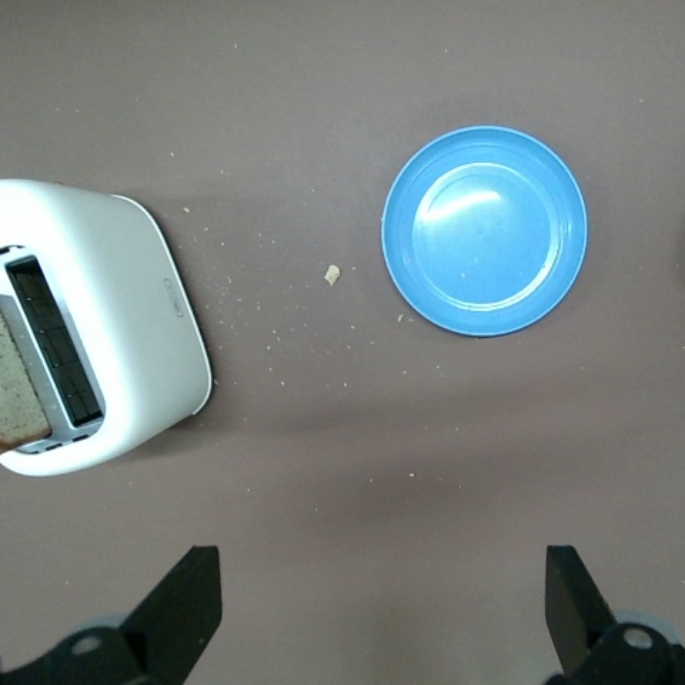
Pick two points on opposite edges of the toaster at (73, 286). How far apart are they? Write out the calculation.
True span ≈ 21.1 cm
Edges: (49, 182), (114, 456)
Apparent span = √((114 − 49)² + (456 − 182)²) = 282 px
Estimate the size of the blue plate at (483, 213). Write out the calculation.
True span ≈ 19.9 cm
Edges: (484, 126), (484, 336)
Apparent span = 336 − 126 = 210 px
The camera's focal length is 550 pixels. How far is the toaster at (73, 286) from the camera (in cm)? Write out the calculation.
Distance = focal length × true span ÷ apparent span = 550 × 21.1 ÷ 282 = 41.2 cm
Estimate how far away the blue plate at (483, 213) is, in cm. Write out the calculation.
Distance = focal length × true span ÷ apparent span = 550 × 19.9 ÷ 210 = 52.1 cm
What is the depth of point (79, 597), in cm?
60.6
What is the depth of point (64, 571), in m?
0.60
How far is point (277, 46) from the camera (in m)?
0.53
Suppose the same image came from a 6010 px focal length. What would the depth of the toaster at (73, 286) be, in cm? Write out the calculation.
Distance = focal length × true span ÷ apparent span = 6010 × 21.1 ÷ 282 = 449.7 cm
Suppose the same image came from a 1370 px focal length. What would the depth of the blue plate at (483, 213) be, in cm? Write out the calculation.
Distance = focal length × true span ÷ apparent span = 1370 × 19.9 ÷ 210 = 129.8 cm
